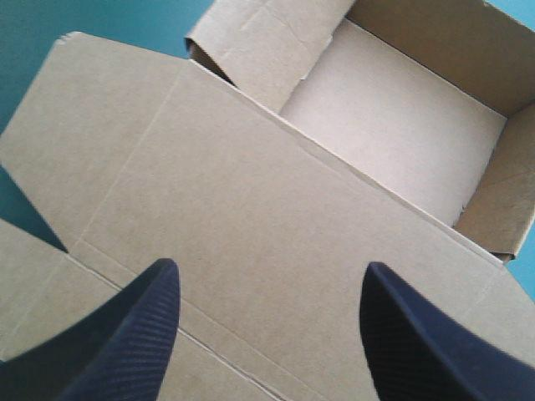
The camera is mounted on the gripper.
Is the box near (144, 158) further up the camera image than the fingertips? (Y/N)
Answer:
Y
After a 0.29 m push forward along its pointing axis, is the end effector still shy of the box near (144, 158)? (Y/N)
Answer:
N
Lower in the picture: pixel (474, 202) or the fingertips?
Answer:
the fingertips
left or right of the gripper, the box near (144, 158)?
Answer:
left
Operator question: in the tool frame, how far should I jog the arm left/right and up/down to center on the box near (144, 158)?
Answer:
left by 0.098 m, then down by 0.025 m
